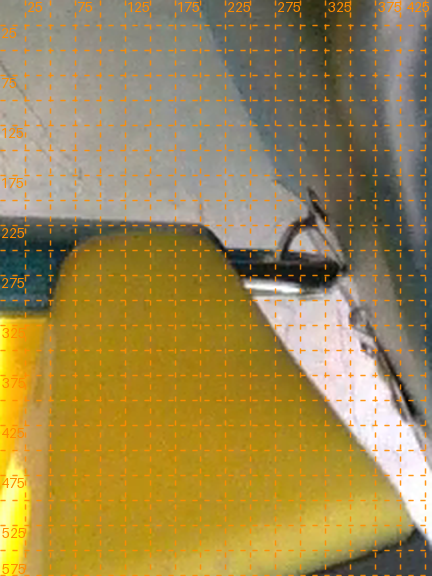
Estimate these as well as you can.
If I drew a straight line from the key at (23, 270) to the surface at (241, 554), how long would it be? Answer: 3.8 cm
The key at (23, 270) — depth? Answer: 8.8 cm
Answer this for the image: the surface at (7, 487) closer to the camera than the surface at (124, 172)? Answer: Yes
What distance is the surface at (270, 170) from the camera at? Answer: 17.4 cm
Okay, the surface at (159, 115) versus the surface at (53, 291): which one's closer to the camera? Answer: The surface at (53, 291)
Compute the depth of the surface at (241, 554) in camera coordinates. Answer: 6.8 cm
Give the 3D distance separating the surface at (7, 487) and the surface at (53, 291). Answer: 2.3 cm
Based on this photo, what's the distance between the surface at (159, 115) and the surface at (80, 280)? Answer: 7.2 cm
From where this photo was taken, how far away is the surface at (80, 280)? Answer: 8.4 cm
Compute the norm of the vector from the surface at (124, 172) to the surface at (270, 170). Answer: 3.4 cm
